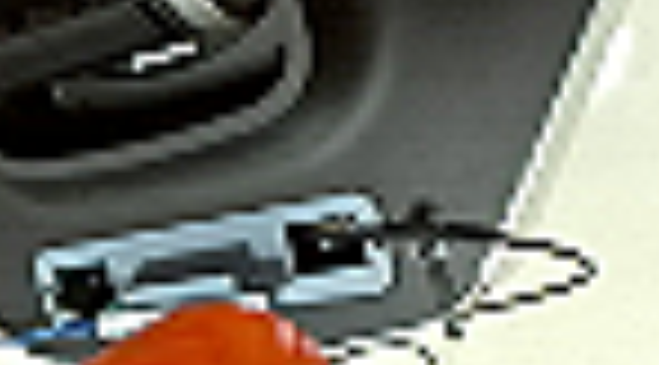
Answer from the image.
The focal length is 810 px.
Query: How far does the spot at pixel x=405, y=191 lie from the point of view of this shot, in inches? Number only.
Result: 15.7
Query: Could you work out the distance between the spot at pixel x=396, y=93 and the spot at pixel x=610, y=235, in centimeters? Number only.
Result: 40.8
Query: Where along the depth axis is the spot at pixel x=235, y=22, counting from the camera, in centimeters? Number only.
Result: 35.6
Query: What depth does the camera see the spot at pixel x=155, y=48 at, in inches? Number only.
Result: 14.7
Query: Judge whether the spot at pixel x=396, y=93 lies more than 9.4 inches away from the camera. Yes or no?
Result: Yes
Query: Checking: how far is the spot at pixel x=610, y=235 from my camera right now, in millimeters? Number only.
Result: 724
